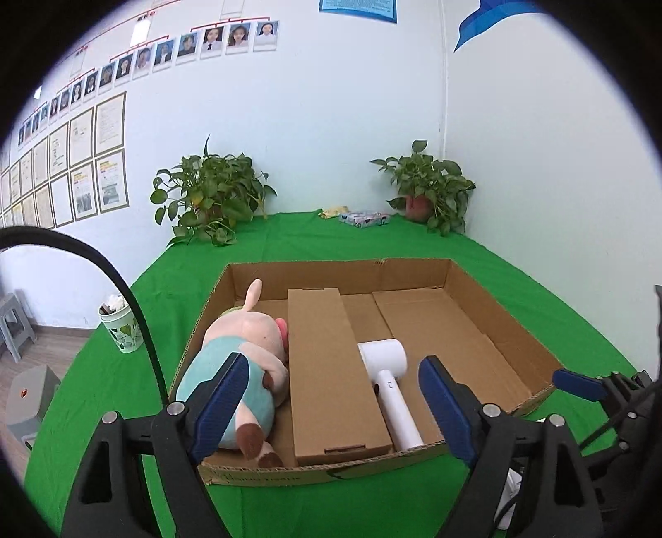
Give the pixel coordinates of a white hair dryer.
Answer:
(389, 381)

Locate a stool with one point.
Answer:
[29, 397]

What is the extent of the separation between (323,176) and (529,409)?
3.908 ft

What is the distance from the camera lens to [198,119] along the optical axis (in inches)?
35.48

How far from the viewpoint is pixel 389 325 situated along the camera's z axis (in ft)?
1.423

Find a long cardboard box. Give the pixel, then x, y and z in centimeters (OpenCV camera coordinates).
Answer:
[327, 373], at (-0.6, 8.6, 25.6)

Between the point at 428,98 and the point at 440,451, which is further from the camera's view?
the point at 428,98

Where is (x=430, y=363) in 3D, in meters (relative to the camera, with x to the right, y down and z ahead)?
(0.041, 0.031, 0.100)

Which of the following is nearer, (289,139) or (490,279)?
(490,279)

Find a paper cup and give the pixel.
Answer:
(122,327)

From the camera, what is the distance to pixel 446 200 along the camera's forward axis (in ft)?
3.025

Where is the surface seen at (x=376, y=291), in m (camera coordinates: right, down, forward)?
(0.089, 0.002, 0.525)

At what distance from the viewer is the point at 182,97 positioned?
817mm

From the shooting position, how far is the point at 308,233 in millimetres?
893

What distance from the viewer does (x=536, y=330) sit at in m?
0.428

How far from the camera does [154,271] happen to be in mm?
623

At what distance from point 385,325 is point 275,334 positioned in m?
0.215

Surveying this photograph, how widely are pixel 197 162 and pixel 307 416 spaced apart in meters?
1.127

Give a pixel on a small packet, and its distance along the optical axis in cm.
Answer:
(364, 218), 100.3 cm

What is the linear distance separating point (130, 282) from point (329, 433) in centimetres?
160.6

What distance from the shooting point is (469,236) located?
40.44 inches

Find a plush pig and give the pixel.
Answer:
(244,352)

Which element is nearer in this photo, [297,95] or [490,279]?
[490,279]
